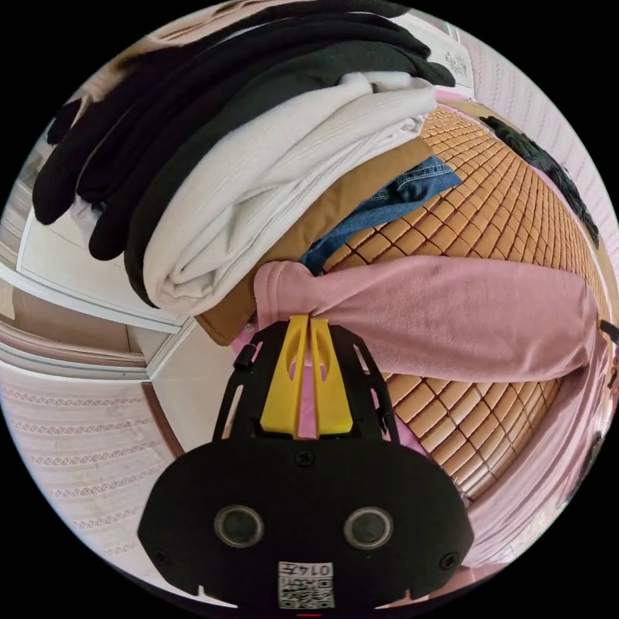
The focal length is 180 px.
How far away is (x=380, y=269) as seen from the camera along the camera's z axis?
15.4 cm

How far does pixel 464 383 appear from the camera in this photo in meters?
0.133
